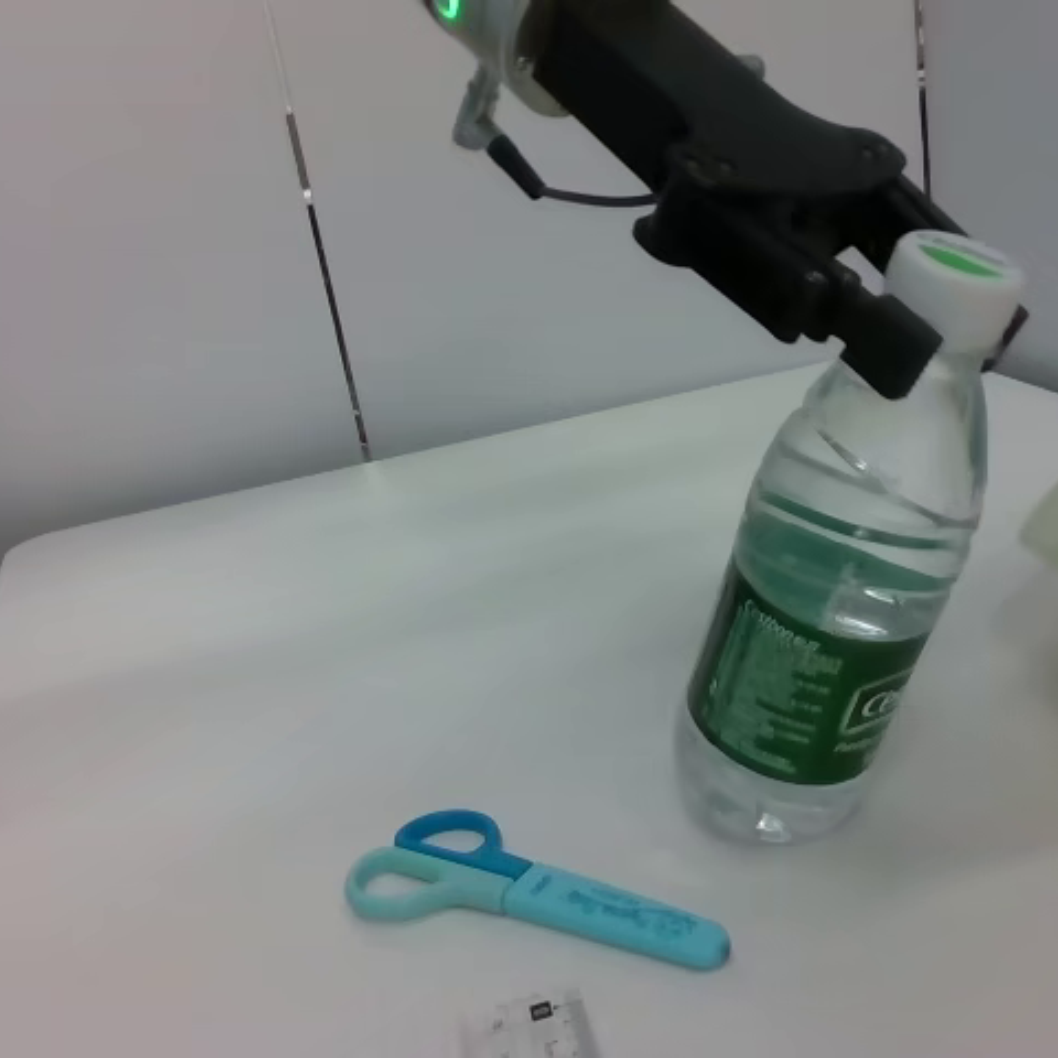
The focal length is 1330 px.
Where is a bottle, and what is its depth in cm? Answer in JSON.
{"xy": [862, 512], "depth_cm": 33.3}
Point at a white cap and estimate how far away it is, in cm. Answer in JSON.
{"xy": [955, 281], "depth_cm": 31.6}
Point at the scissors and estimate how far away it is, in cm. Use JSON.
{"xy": [490, 880], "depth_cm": 38.7}
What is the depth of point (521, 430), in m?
0.860
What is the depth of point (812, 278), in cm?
31.6
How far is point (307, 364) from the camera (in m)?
0.829
